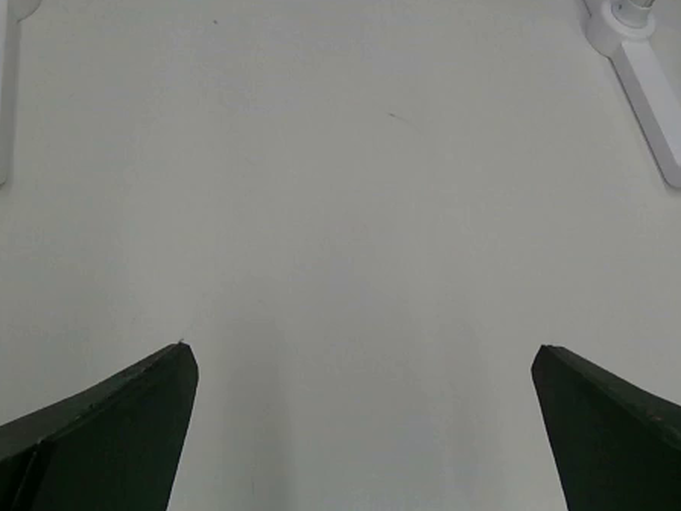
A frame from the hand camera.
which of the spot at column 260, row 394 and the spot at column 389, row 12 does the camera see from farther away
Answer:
The spot at column 389, row 12.
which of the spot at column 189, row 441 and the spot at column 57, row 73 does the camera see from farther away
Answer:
The spot at column 57, row 73.
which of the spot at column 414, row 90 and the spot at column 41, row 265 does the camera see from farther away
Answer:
The spot at column 414, row 90.
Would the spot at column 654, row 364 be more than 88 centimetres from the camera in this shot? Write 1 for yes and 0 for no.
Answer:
0
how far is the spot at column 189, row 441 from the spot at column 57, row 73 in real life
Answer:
28.5 centimetres.
